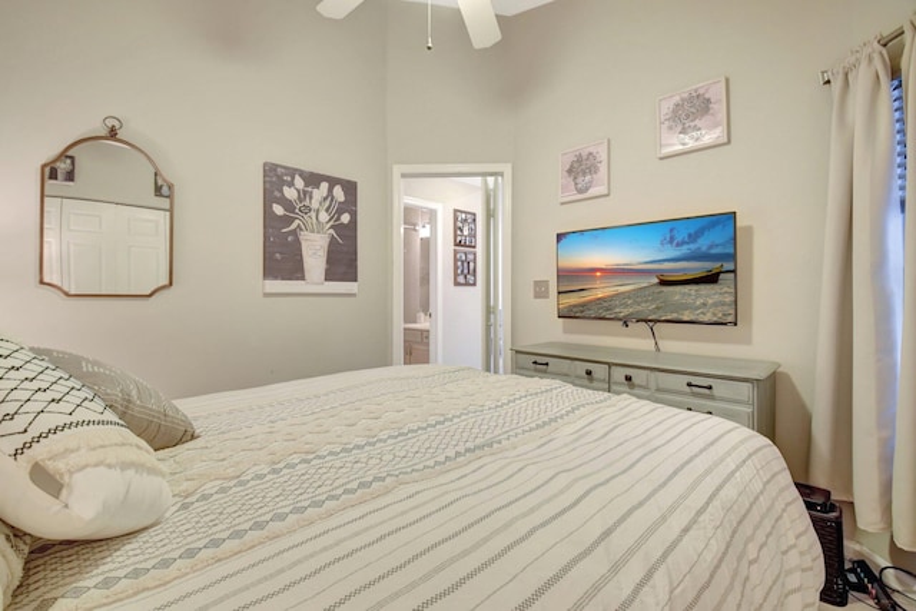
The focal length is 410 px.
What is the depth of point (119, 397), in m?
0.947
